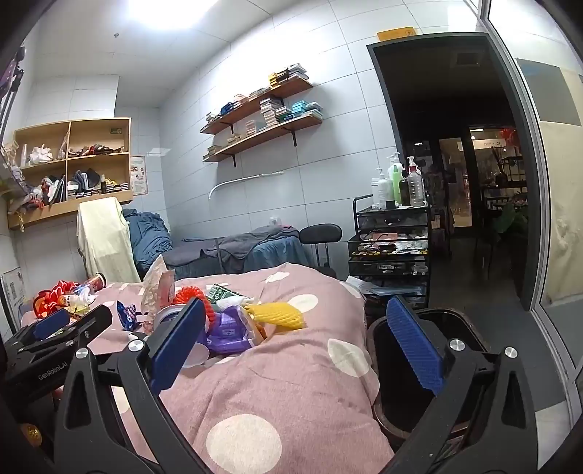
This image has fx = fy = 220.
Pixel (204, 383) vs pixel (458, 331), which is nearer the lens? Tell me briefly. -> Pixel (204, 383) sits closer.
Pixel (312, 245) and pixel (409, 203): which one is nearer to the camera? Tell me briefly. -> I'd say pixel (409, 203).
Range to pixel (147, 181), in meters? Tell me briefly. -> Looks like 2.73 m.
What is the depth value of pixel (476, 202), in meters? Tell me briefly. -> Roughly 3.10 m from the viewpoint.
